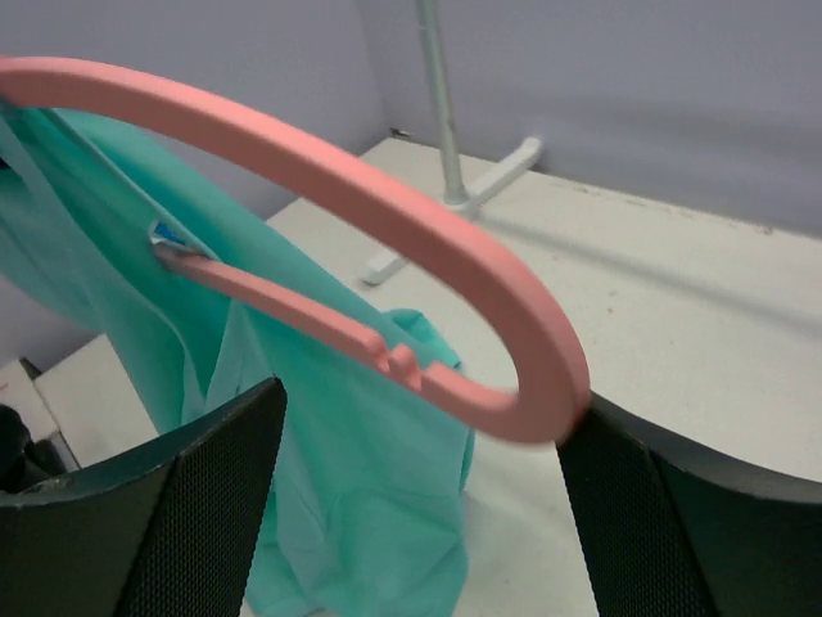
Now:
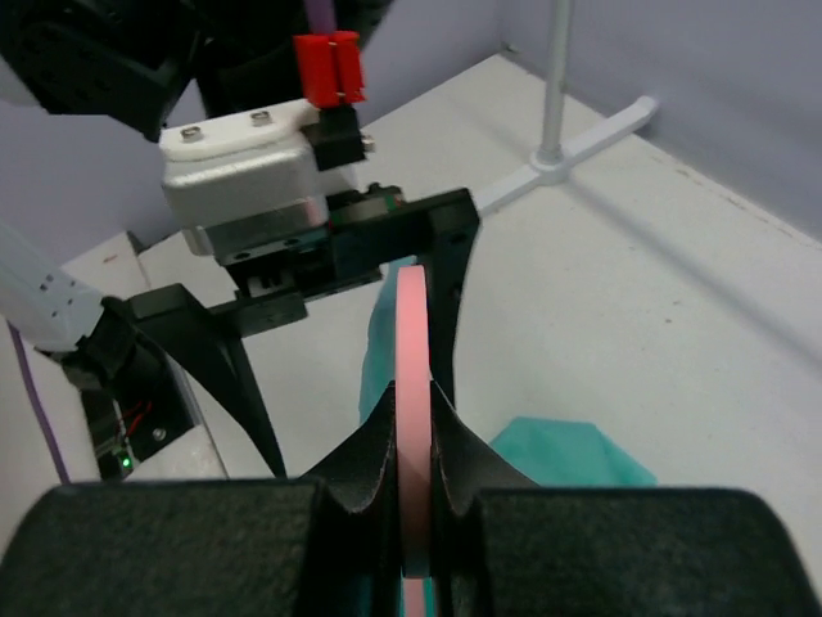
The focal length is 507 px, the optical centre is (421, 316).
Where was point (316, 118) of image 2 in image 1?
moved
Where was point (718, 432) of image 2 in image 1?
[694, 399]
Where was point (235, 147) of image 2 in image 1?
out of view
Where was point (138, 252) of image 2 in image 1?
[33, 377]
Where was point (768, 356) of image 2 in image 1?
[714, 318]
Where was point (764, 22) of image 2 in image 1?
[608, 46]
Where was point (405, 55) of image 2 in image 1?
hidden
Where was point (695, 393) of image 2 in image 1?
[659, 369]
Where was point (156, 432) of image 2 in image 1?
hidden
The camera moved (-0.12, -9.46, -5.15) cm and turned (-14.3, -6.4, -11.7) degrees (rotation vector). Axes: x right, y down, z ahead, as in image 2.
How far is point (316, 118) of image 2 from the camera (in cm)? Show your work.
Match in image 1: it moved, so can't triangulate
Depth by eye ≈ 14.8 cm
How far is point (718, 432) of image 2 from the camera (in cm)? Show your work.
Match in image 1: (694, 399)
Lens distortion: small
Corrected for the turn = (694, 399) rotated by (14.3, 6.4, 11.7) degrees = (753, 336)
Shift in y = 336 - 432 = -96 px
Pixels from centre = 336 - 316 = 20 px
Depth = (focal length × move down - pixels from centre × move ahead) / shift = (507 × (-9.46) - 20 × (-5.15)) / (-96) = (-4796.22 - (-103)) / (-96) = -4693.22 / (-96) = 48.9 cm
